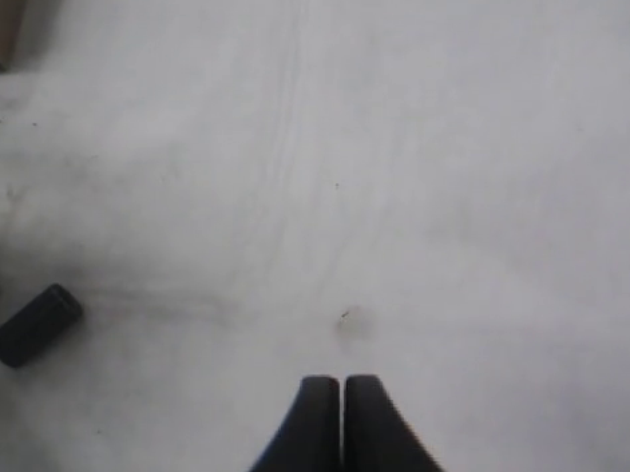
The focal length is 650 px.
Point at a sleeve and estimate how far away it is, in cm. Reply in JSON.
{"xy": [36, 324], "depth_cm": 27.0}
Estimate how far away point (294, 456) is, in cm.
8.6
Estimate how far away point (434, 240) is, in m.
0.277
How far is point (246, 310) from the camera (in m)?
0.276
